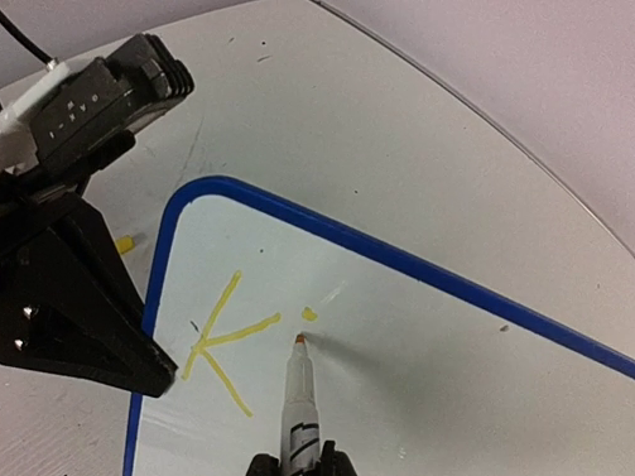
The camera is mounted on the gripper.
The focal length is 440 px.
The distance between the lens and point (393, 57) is 59.3 cm.
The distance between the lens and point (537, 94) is 51.7 cm.
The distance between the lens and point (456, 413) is 14.0 cm.
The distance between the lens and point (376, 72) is 55.7 cm.
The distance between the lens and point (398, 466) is 15.4 cm.
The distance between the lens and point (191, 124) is 43.2 cm.
